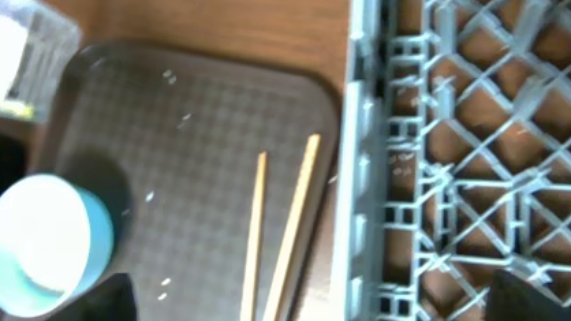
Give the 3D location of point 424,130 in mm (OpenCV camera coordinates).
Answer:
(107, -23, 335)

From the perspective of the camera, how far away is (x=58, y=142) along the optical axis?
47.3 cm

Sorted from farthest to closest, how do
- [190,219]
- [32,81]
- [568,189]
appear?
[32,81] → [190,219] → [568,189]

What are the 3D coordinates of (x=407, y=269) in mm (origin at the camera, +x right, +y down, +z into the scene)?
(94, 83, 335)

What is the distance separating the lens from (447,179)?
32.3cm

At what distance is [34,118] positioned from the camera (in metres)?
0.47

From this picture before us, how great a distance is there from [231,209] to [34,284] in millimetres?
208

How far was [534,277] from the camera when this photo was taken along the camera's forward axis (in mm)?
294

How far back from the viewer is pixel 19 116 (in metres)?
0.48

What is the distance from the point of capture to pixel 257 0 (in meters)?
0.42

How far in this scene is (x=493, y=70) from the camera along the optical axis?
0.32 metres

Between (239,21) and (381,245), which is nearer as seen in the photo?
(381,245)

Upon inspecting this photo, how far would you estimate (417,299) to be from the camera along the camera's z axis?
0.32 m

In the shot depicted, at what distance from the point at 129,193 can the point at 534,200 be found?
13.83 inches

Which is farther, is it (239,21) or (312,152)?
(239,21)

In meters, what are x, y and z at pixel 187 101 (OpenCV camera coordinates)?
(-0.092, -0.056, 0.428)

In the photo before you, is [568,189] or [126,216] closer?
[568,189]

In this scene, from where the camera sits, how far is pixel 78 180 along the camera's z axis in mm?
458

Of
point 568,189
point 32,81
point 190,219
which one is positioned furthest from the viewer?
point 32,81

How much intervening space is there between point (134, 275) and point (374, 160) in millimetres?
252

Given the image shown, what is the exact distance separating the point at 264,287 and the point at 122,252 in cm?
14.7

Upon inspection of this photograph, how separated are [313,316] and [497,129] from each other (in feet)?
0.67

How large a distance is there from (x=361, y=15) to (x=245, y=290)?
0.24m
